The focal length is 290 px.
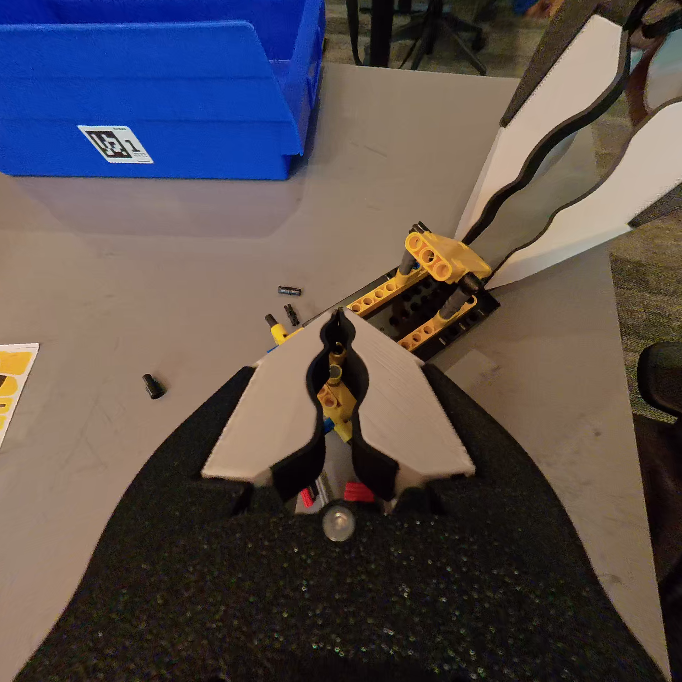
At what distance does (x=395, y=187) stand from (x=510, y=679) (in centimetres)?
27.0

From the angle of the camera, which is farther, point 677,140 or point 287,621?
point 677,140

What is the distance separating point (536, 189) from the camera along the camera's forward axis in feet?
0.774

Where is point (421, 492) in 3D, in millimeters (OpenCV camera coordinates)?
(17, 32, 60)

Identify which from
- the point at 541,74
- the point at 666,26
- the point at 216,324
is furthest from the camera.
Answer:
the point at 216,324

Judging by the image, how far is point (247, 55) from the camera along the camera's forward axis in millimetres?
163

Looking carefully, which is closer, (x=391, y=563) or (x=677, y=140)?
(x=391, y=563)

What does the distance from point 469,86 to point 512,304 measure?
0.255m

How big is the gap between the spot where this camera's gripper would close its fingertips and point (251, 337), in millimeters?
74

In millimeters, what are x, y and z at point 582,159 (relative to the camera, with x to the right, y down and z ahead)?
(208, -157, 247)

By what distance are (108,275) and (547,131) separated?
287 millimetres

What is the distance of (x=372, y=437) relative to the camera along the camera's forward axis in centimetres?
7.2

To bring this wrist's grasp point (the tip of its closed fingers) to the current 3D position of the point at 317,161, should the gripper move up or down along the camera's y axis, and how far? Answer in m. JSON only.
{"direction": "up", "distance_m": 0.148}

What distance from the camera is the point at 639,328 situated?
37.70 inches

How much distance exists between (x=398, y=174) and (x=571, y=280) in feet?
0.522

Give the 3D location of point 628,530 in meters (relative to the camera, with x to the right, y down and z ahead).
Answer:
(0.145, 0.096, 0.145)

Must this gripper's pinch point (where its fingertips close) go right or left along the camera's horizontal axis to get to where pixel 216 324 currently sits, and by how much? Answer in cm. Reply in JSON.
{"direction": "left", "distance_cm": 8.7}

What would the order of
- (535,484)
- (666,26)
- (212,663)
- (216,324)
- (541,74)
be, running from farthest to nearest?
(216,324), (541,74), (666,26), (535,484), (212,663)

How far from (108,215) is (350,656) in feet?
1.047

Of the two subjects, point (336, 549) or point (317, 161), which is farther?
point (317, 161)

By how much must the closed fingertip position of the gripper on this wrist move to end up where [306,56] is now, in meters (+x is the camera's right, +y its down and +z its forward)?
(-0.028, -0.215, 0.078)

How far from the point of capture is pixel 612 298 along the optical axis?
19.5 cm

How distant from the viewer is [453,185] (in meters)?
0.241

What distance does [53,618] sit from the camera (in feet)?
0.457

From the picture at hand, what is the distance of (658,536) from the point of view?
0.229 m

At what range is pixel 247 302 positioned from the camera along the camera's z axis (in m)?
0.205

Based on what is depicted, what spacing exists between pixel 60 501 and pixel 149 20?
0.446 metres
